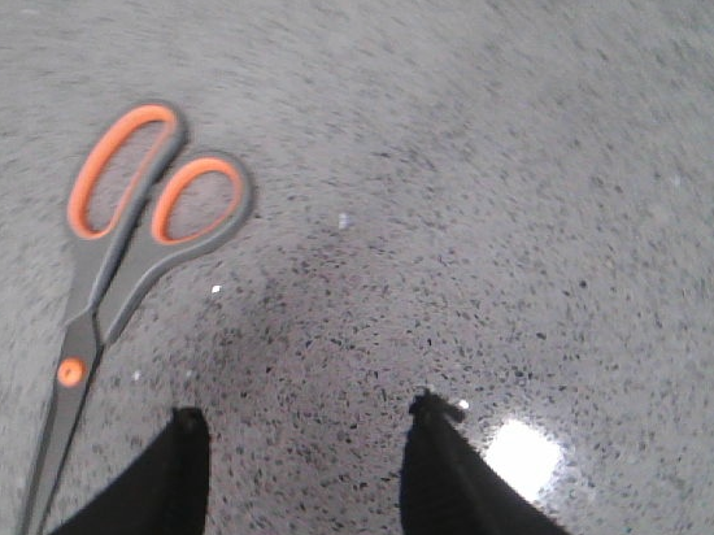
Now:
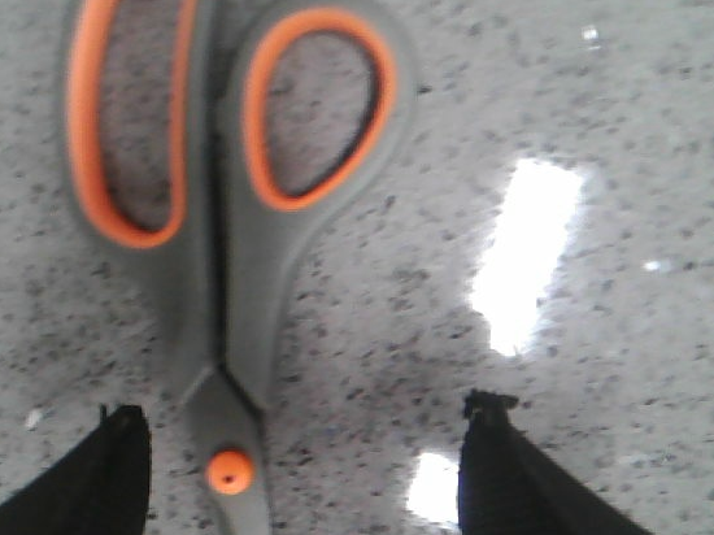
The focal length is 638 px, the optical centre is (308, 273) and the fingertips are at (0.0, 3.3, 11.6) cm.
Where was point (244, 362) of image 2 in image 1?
[106, 315]
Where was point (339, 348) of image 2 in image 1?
[160, 330]
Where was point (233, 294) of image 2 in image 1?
[117, 276]
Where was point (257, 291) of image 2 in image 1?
[129, 277]
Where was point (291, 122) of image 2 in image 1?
[190, 209]
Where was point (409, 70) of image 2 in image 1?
[246, 198]
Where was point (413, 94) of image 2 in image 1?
[246, 212]
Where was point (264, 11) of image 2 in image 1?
[195, 153]
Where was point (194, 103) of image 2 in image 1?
[142, 180]
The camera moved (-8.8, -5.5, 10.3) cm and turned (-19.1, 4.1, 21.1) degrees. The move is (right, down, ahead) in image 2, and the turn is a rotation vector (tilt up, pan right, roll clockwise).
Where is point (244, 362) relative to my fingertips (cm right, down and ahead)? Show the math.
In image 1: (106, 315)
Lens distortion: small
Corrected for the turn = (106, 315) rotated by (19.1, -4.1, -21.1) degrees = (42, 185)
Parallax in x = 42 - 244 = -202 px
Pixels from centre = 42 - 308 = -266 px
Depth = (focal length * move right - pixels from centre * move ahead) / parallax = (638 * (-8.8) - (-266) * 10.3) / (-202) = (-5614.4 - (-2739.8)) / (-202) = -2874.6 / (-202) = 14.2 cm
Right of the camera = (x - centre x) * depth / focal length = (244 - 308) * 14.2 / 638 = -1.4 cm
Down from the camera = (y - centre y) * depth / focal length = (362 - 273) * 14.2 / 638 = 2.0 cm
From the fingertips = (right, down, depth) - fingertips = (-1.4, 2.0, 14.2) - (0.0, 3.3, 11.6) = (-1.4, -1.3, 2.6) cm
Between the fingers? no
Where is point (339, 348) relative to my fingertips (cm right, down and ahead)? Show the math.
In image 1: (160, 330)
Lens distortion: small
Corrected for the turn = (160, 330) rotated by (19.1, -4.1, -21.1) degrees = (102, 179)
Parallax in x = 102 - 339 = -237 px
Pixels from centre = 102 - 308 = -206 px
Depth = (focal length * move right - pixels from centre * move ahead) / parallax = (638 * (-8.8) - (-206) * 10.3) / (-237) = (-5614.4 - (-2121.8)) / (-237) = -3492.6 / (-237) = 14.7 cm
Right of the camera = (x - centre x) * depth / focal length = (339 - 308) * 14.7 / 638 = 0.7 cm
Down from the camera = (y - centre y) * depth / focal length = (348 - 273) * 14.7 / 638 = 1.7 cm
From the fingertips = (right, down, depth) - fingertips = (0.7, 1.7, 14.7) - (0.0, 3.3, 11.6) = (0.7, -1.6, 3.1) cm
Between the fingers? no
